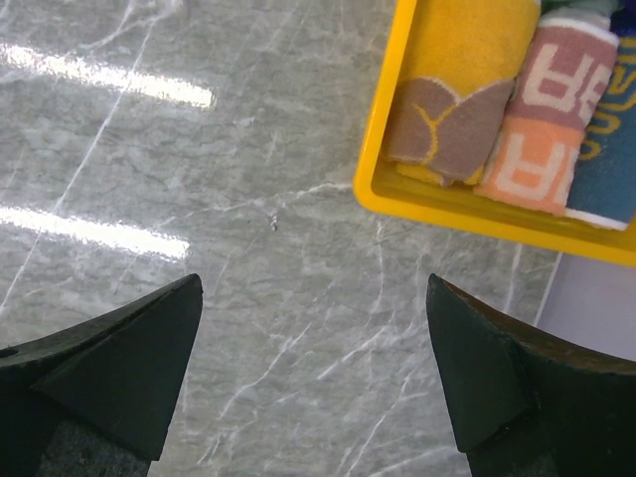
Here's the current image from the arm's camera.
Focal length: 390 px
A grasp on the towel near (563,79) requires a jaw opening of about 5.6 centimeters.
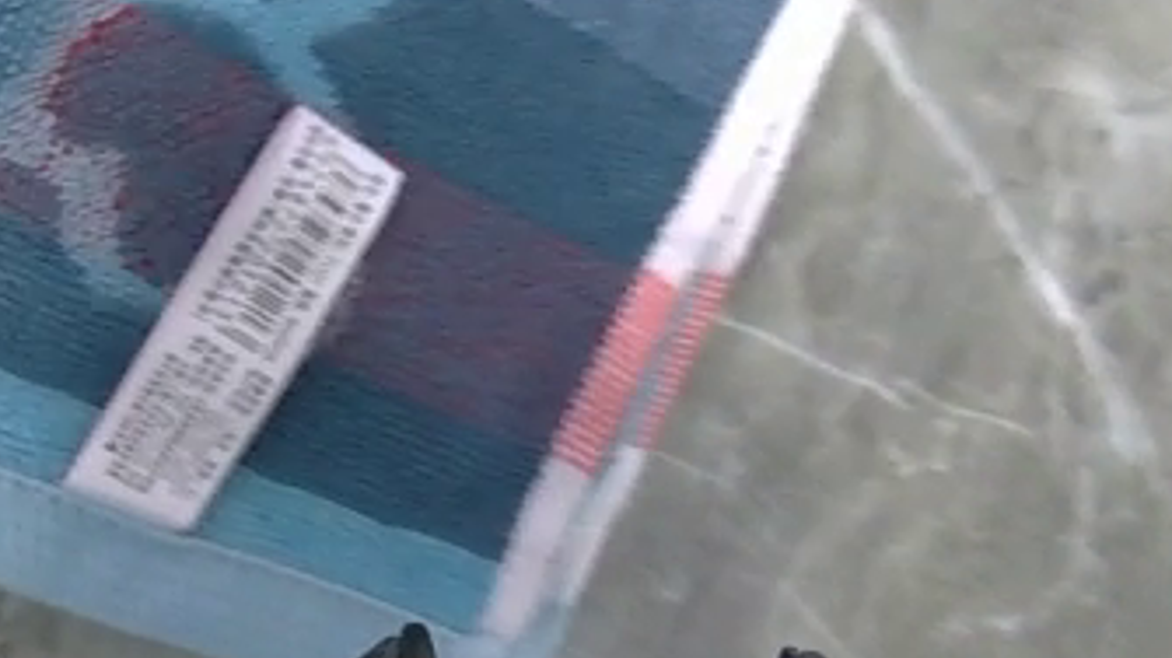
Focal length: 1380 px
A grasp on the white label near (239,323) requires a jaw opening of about 1.6 centimeters.
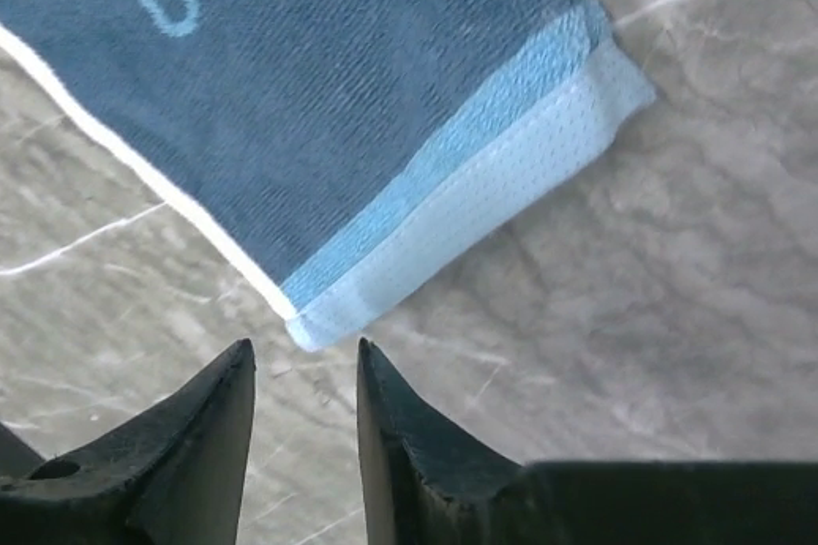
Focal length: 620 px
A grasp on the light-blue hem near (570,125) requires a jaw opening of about 1.9 centimeters.
